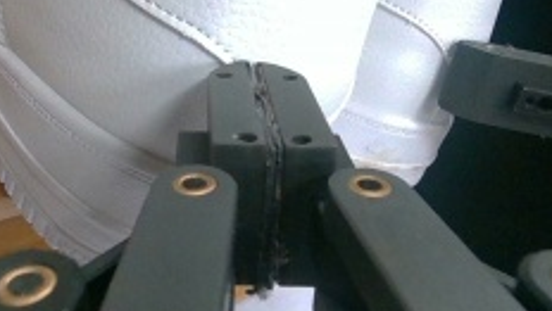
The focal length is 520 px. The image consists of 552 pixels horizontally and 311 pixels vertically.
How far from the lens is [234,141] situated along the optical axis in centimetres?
8.3

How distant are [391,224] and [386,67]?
127mm

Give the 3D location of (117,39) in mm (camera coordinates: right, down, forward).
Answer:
(-38, -28, 119)

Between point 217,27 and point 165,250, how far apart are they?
6.4 cm

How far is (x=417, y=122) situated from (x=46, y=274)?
16.2 centimetres

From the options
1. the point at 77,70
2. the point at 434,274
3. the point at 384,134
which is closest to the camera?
the point at 434,274

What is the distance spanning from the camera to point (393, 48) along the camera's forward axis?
18.6cm

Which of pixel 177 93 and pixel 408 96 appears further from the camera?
pixel 408 96

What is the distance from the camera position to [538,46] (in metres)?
1.08

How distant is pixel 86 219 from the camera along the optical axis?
13.4cm

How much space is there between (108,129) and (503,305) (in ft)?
0.32

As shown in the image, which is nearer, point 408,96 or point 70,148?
point 70,148

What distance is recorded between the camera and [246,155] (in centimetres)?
8.2

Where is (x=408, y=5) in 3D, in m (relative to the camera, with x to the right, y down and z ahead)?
(0.046, -0.053, 0.183)

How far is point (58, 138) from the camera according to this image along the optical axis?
5.09 inches

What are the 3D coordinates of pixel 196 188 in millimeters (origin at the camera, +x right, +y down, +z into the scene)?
(-12, 5, 74)

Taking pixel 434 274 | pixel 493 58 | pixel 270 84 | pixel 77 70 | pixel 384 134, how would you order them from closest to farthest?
pixel 434 274
pixel 270 84
pixel 77 70
pixel 493 58
pixel 384 134

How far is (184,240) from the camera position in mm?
64

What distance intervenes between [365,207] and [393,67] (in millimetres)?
125

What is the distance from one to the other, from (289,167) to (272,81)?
0.03 meters

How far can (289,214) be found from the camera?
0.09m

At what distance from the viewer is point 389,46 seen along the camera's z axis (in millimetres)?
186
